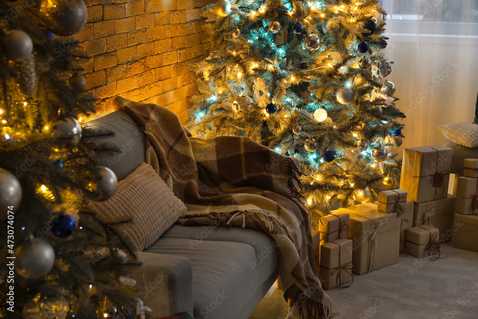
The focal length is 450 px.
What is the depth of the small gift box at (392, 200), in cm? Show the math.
Endpoints: (378, 200), (406, 200)
True size ≈ 16.1 cm
Apparent size = 406 - 378 = 28 px
Depth = focal length × true size / apparent size = 450 × 16.1 / 28 = 258.8 cm
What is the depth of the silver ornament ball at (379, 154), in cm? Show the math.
Endpoints: (379, 146), (379, 162)
True size ≈ 10.0 cm
Apparent size = 162 - 146 = 16 px
Depth = focal length × true size / apparent size = 450 × 10.0 / 16 = 281.2 cm
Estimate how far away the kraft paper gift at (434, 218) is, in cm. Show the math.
Endpoints: (448, 194), (448, 241)
True size ≈ 29.4 cm
Apparent size = 241 - 194 = 47 px
Depth = focal length × true size / apparent size = 450 × 29.4 / 47 = 281.5 cm
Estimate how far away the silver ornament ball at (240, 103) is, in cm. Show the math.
Endpoints: (232, 104), (251, 104)
True size ≈ 11.3 cm
Apparent size = 251 - 232 = 19 px
Depth = focal length × true size / apparent size = 450 × 11.3 / 19 = 267.6 cm
